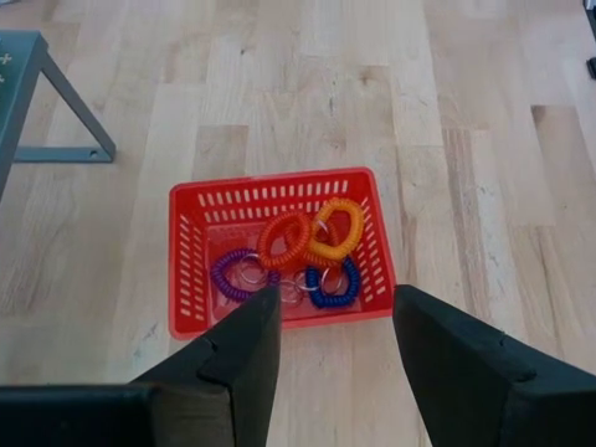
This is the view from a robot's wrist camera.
The lateral shift required before the jaws line up with the red basket at (273, 248) is 34 millimeters left.
The axial distance from the jaws to the red basket at (273, 248) is 206 millimeters.
